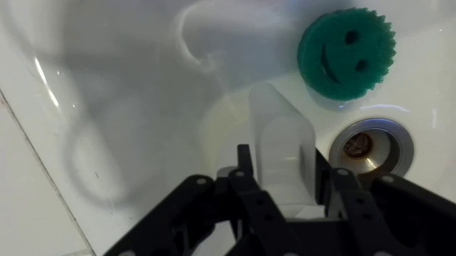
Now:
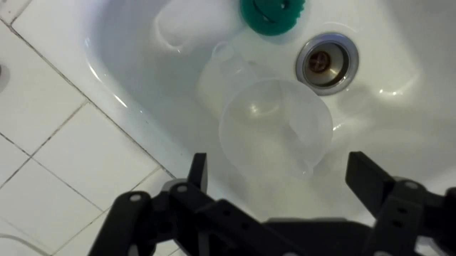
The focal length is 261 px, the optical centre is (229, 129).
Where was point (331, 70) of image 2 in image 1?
[368, 160]
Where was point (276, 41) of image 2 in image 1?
[325, 105]
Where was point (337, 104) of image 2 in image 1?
hidden
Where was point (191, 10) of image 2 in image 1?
[236, 21]
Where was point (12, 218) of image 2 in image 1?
out of view
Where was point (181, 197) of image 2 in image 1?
on the gripper
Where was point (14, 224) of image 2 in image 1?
out of view
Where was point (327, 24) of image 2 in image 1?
[394, 109]
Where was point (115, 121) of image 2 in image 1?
[43, 151]
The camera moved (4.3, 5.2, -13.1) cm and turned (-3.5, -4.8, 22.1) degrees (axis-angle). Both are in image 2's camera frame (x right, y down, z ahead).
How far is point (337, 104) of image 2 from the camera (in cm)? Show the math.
In image 1: hidden, so can't triangulate
Estimated depth ~ 51.2 cm
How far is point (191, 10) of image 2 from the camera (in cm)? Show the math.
In image 1: (236, 21)
Lens distortion: small
With the camera's turn undone = (236, 21) rotated by (3.5, 4.8, -22.1) degrees = (212, 4)
Disparity in x = 212 - 191 = 21 px
Pixels from centre = 212 - 229 = -17 px
Depth = (focal length * move right - pixels from centre * move ahead) / disparity = (261 * 4.3 - (-17) * (-13.1)) / 21 = (1122.3 - 222.7) / 21 = 899.6 / 21 = 42.8 cm
